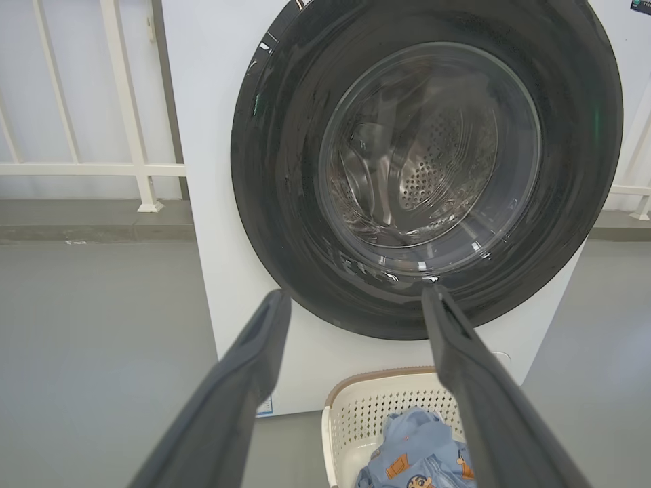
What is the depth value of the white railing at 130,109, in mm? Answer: 1094 millimeters
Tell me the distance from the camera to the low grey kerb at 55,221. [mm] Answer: 1188 millimeters
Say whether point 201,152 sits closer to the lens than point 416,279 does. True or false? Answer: true
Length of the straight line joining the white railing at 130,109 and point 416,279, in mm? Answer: 1070 millimeters
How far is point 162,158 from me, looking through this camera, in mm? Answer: 1222 millimeters
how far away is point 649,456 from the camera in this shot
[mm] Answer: 513 millimeters
